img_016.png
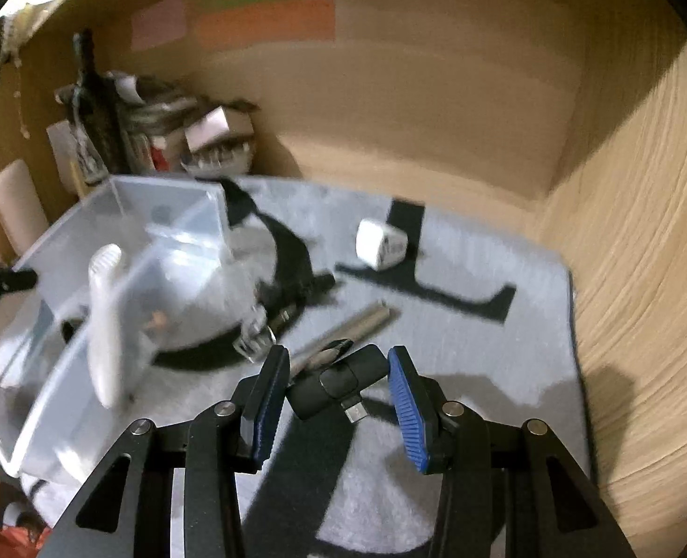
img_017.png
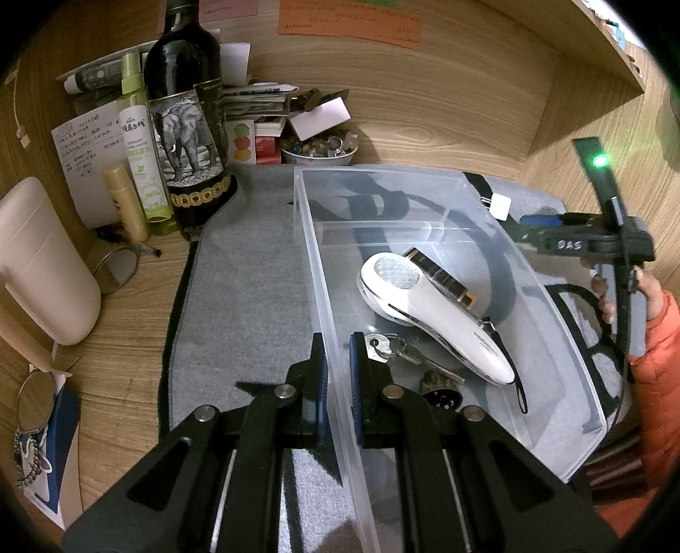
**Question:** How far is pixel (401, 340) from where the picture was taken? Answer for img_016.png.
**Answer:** roughly 21.1 cm

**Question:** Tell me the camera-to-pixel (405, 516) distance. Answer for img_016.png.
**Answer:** roughly 12.0 cm

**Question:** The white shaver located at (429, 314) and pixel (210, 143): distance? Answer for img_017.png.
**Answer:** roughly 22.1 cm

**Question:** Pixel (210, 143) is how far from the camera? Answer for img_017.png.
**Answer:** roughly 18.2 cm

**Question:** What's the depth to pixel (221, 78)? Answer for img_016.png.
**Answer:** roughly 32.8 cm

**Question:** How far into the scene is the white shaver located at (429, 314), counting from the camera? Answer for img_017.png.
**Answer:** roughly 17.3 cm

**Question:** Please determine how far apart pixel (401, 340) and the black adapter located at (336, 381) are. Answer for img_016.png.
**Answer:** roughly 11.1 cm

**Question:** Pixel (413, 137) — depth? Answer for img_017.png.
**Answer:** roughly 39.2 cm

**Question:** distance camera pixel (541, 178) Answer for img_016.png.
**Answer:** roughly 30.5 cm

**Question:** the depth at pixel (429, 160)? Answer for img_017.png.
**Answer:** roughly 42.8 cm

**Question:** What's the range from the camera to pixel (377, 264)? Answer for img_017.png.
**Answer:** roughly 18.7 cm

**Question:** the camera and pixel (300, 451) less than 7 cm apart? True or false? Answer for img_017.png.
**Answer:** false

